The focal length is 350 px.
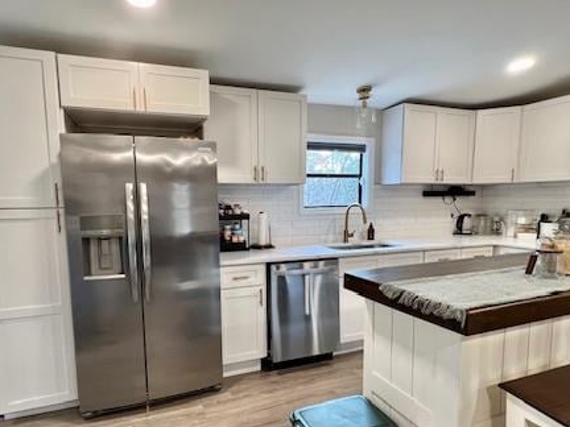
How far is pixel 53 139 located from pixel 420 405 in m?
2.44

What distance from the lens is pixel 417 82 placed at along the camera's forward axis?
128 inches

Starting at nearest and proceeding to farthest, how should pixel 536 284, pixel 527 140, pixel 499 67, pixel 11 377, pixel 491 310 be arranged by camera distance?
pixel 491 310 < pixel 536 284 < pixel 11 377 < pixel 499 67 < pixel 527 140

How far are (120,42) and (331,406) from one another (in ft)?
7.89

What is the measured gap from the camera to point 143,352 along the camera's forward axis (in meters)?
2.18

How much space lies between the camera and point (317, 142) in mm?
3780

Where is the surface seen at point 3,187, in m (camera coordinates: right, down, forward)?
(-1.72, -0.15, 1.99)

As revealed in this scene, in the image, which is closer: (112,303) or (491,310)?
(491,310)

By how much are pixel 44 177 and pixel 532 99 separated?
14.9 ft

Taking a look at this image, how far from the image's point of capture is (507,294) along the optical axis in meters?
1.36

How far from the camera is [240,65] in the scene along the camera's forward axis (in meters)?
2.70

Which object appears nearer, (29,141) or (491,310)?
(491,310)

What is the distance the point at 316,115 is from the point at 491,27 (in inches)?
67.0

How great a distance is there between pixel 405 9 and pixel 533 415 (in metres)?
1.97

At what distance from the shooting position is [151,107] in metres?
2.37

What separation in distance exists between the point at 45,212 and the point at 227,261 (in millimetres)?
1266

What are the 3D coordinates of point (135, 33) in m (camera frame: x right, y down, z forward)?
(-0.91, -1.07, 2.12)

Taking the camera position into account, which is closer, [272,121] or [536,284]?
[536,284]

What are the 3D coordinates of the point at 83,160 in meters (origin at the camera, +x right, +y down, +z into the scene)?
(-1.21, -0.32, 2.03)

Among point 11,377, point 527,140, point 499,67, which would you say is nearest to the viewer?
point 11,377

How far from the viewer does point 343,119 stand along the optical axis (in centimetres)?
390

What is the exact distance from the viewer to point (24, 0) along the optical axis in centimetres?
173

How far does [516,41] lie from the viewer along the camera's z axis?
2.57 meters
